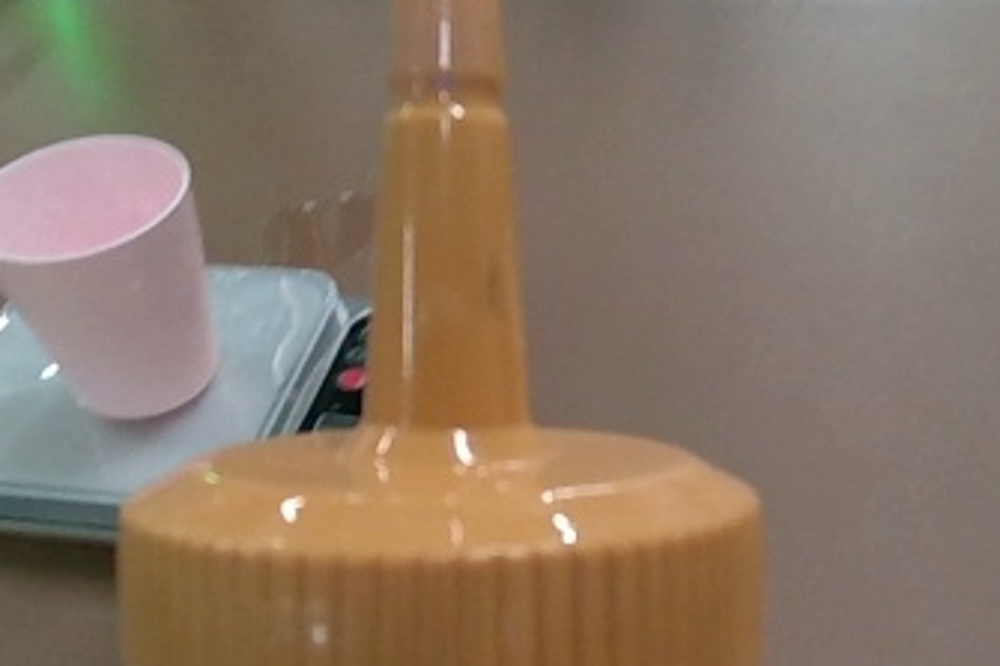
### Would the pink cup go between two walls 10 cm apart? Return a boolean.
True

### What's the 3D distance the pink cup at <91, 291> to the bottle at <449, 634>? Tell me briefly.
About 35.7 cm, straight-line.

### how long is the pink cup
Tell me briefly.
Probably 10.2 cm.

### How far into the scene is the bottle, counting from the camera? Tell me briefly.
6.8 cm, roughly.

### For this image, determine the depth of the pink cup. Tell me briefly.
It's 38.2 cm away.

